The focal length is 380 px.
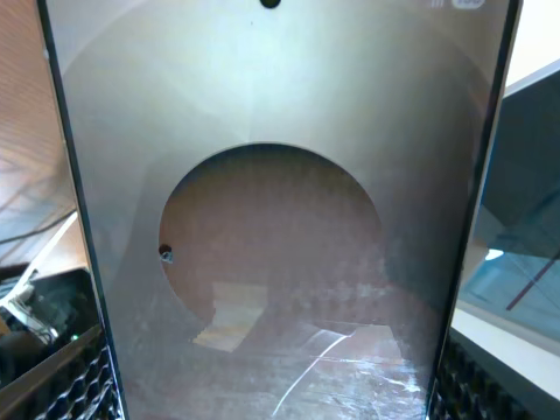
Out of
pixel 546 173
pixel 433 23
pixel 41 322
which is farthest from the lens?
pixel 546 173

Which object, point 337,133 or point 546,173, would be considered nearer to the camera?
point 337,133

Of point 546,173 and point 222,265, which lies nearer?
point 222,265

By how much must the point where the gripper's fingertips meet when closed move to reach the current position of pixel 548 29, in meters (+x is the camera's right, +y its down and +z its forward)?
(0.311, -0.242, 0.335)

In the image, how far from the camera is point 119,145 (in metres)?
0.07

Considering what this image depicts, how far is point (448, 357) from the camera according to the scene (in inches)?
3.19

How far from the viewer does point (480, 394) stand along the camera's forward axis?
6.9 centimetres

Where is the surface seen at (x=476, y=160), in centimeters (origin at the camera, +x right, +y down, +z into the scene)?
(3.7, -0.9, 7.0)

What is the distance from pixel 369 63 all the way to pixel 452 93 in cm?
1.6

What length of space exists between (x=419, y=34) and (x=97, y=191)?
0.07m

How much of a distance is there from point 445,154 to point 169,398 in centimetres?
8.3

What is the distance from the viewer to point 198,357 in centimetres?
8.7

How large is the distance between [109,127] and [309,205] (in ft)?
0.13

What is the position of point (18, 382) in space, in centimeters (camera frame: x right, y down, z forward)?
(-4.7, 3.1, 6.7)

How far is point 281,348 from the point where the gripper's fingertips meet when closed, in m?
0.01

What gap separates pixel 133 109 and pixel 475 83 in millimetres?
60

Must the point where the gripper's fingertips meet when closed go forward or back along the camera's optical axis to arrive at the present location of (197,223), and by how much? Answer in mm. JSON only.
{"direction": "back", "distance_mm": 20}

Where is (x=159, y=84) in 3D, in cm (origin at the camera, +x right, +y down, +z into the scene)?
(-2.1, -2.2, 6.6)

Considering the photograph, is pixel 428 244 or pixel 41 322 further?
pixel 41 322

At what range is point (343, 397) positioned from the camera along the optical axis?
90 mm

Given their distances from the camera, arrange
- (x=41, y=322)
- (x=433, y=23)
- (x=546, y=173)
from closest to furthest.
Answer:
1. (x=433, y=23)
2. (x=41, y=322)
3. (x=546, y=173)

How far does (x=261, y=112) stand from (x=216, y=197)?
0.061ft

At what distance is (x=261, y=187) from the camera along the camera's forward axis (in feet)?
0.24

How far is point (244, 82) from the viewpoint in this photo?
0.07m

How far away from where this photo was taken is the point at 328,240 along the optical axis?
76 mm

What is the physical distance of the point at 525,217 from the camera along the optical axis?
36.51 inches

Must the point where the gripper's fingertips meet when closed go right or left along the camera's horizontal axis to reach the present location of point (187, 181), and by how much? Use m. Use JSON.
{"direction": "left", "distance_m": 0.018}
